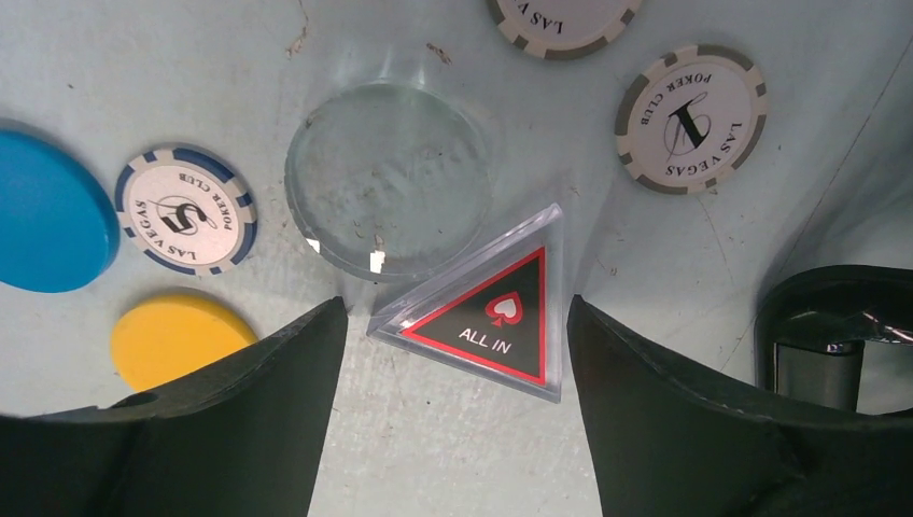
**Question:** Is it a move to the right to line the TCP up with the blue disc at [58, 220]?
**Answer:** No.

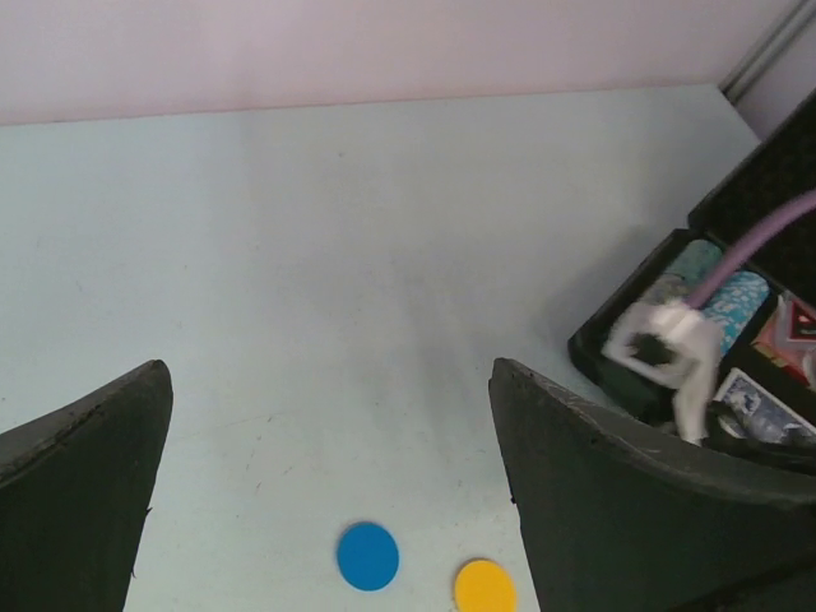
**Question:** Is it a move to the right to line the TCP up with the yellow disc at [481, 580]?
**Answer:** Yes.

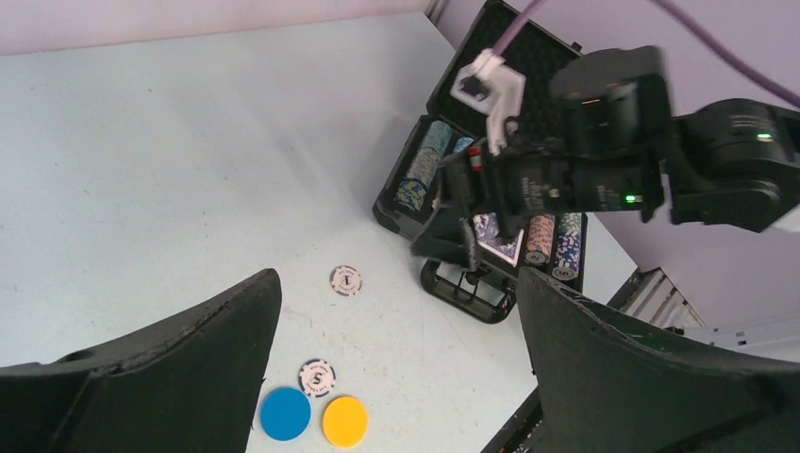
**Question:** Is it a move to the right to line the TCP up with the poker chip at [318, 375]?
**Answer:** No.

